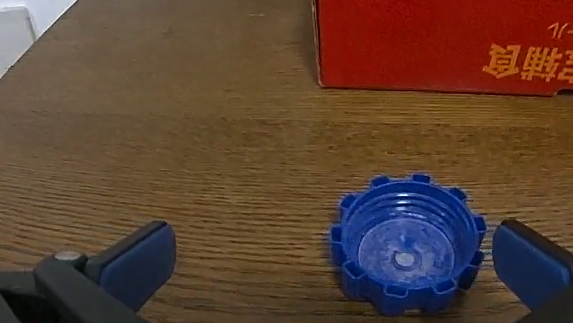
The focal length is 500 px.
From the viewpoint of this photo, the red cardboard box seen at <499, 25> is 23.8 centimeters away.
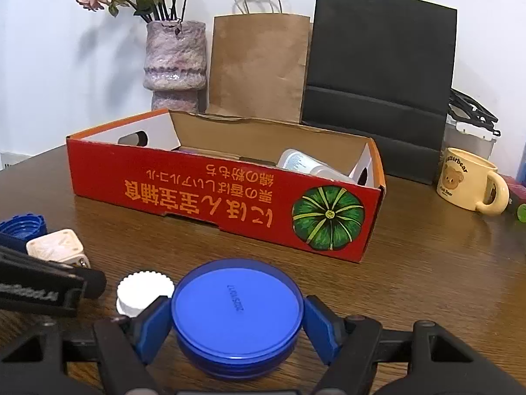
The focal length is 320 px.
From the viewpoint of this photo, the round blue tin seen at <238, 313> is 13.7 centimeters away.
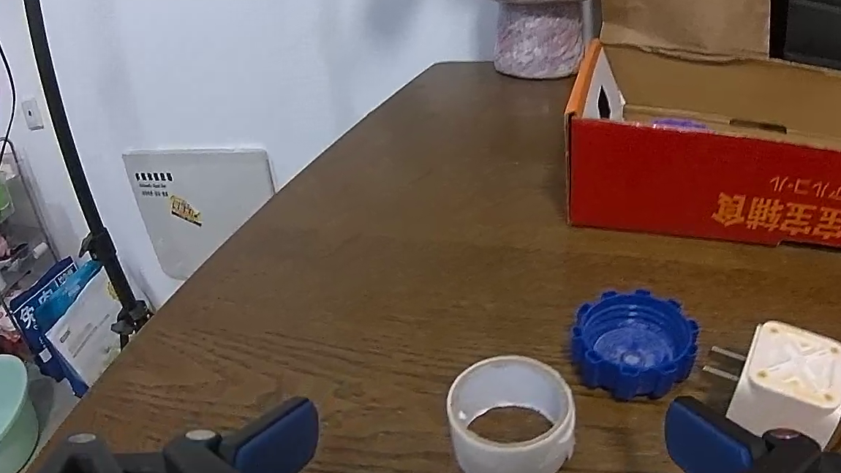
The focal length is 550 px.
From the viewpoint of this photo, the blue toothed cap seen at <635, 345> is 23.2 centimeters away.
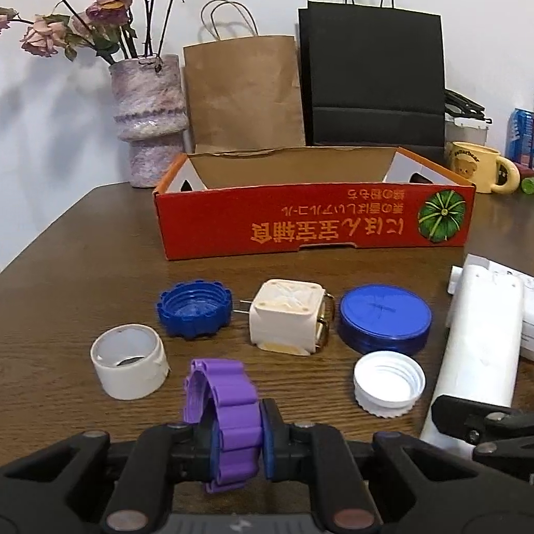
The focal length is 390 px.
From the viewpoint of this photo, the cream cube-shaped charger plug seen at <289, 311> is 23.5 centimeters away.
